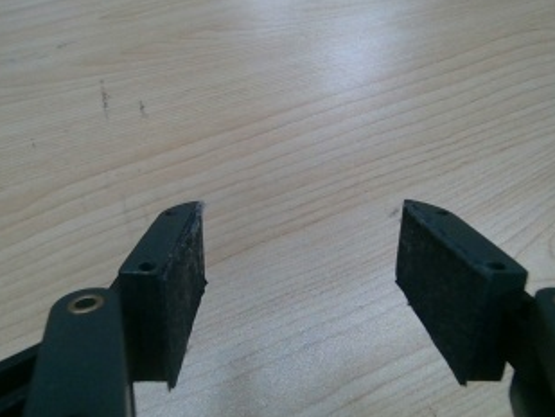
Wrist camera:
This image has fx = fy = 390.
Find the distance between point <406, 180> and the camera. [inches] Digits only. 7.7
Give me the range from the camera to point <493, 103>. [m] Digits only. 0.227
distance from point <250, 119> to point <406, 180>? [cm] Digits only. 9.2
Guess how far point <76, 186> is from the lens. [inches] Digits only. 7.7
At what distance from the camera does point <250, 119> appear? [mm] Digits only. 223
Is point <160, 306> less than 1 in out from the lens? No
